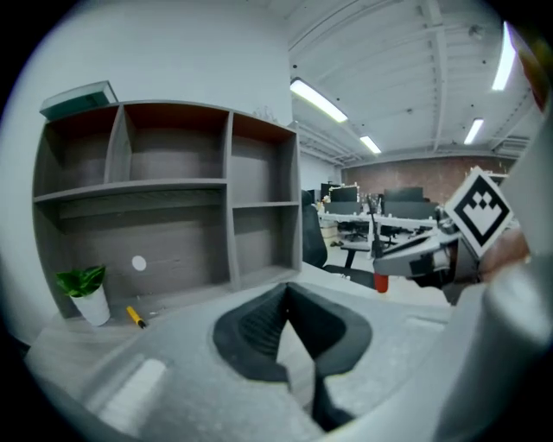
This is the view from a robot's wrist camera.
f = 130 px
> Check whether the point at (293,262) lies at a greater depth than the point at (351,193). (yes/no)
No
> Depth to the point at (263,173), please. Answer in cm. Round it.
Around 52 cm
> Depth estimate for the point at (277,187), please. Answer in cm. Round it.
Around 56 cm
> What depth does the camera see the point at (310,162) at, in cm? Round it.
Around 416 cm
